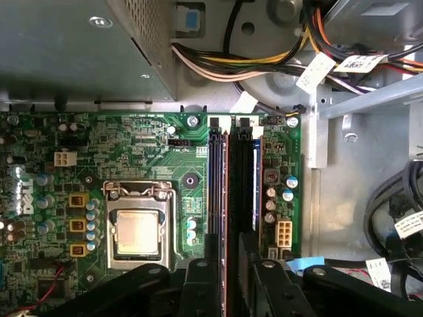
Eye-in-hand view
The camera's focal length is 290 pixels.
Operator: How far does the camera sit from the processor socket @ (138, 234)?
A: 134 mm B: 86 mm C: 55 mm D: 209 mm
Robot: D
Operator: Tell me whether the surface at (80, 280) is closer to the camera than the surface at (126, 40).
A: Yes B: No
Robot: B
Operator: Depth estimate for the surface at (263, 44), please.
A: 154 mm B: 108 mm C: 76 mm D: 220 mm
Robot: D
Operator: which of the surface at (9, 3) and the surface at (214, 214) does the camera see from farther away
A: the surface at (214, 214) B: the surface at (9, 3)
Robot: A
Operator: Out of the surface at (162, 56) and the surface at (296, 170), which one is the farther away?
A: the surface at (296, 170) B: the surface at (162, 56)
Robot: A
